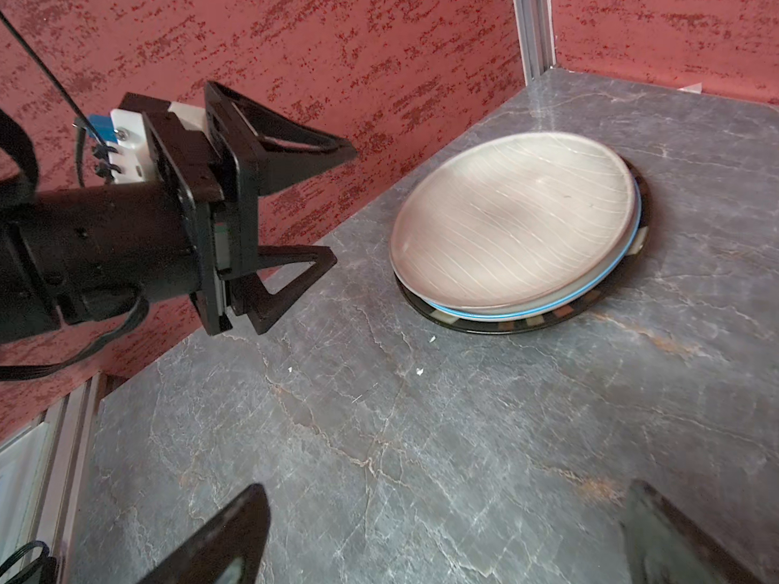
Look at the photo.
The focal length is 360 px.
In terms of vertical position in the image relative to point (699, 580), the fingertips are further up.
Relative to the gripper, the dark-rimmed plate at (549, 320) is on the right.
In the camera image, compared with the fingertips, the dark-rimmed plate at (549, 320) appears higher.
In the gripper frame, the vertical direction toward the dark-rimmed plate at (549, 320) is down.
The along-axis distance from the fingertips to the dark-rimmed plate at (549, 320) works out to 15 centimeters.
